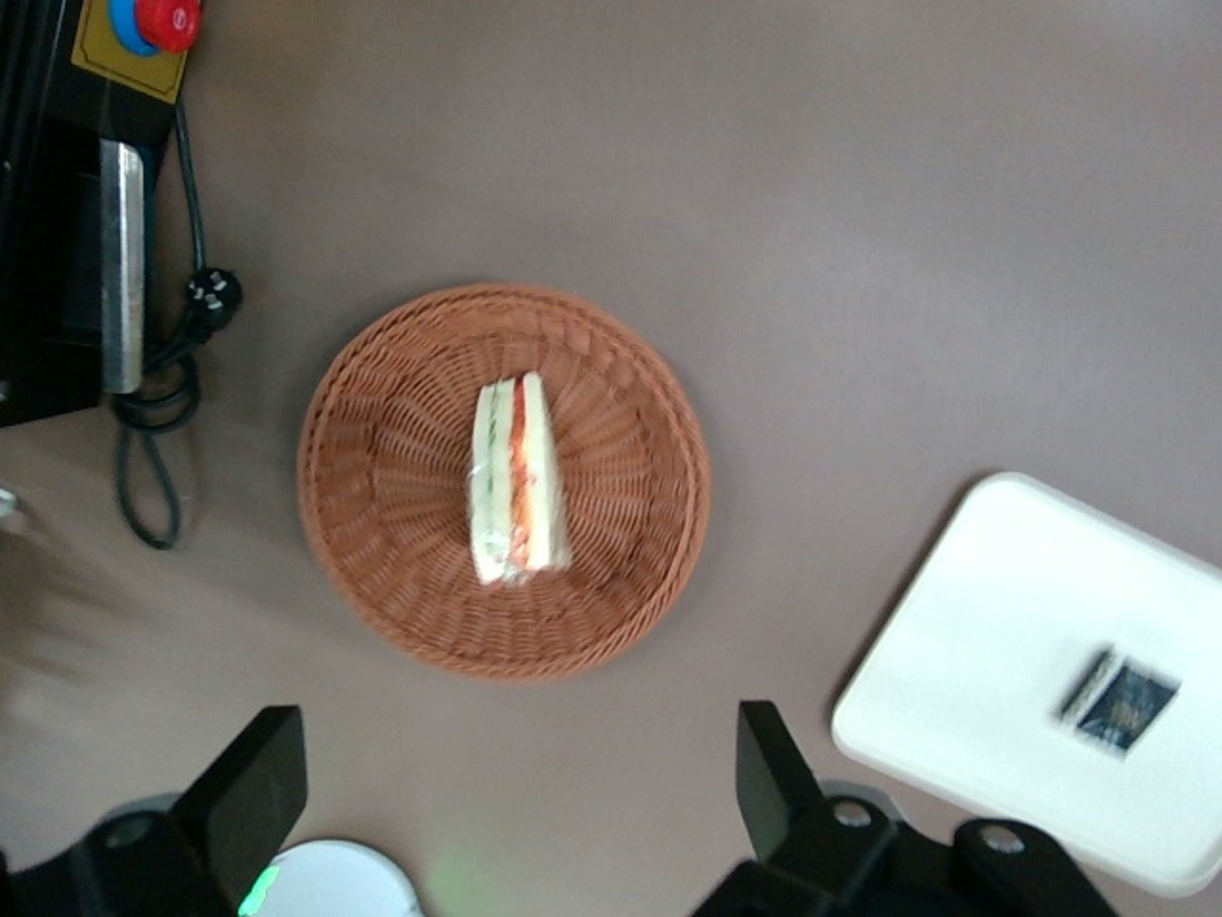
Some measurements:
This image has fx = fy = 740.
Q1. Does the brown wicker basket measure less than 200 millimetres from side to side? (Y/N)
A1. N

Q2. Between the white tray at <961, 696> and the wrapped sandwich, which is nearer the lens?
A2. the wrapped sandwich

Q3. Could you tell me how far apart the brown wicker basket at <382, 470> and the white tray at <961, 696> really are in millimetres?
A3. approx. 506 millimetres

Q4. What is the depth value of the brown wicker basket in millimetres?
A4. approx. 566 millimetres

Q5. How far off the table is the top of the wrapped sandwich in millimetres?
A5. approx. 133 millimetres

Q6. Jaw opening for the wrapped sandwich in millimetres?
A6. approx. 56 millimetres

